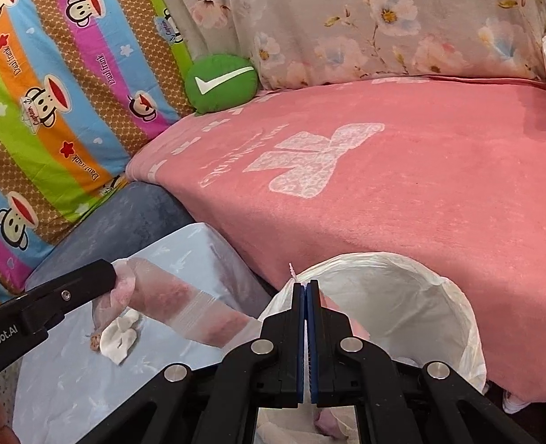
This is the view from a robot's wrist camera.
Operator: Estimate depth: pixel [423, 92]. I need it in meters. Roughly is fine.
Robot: Looks like 0.59 meters.
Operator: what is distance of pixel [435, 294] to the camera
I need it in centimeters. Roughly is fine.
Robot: The depth is 26 centimeters.
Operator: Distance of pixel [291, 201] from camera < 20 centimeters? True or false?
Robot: False
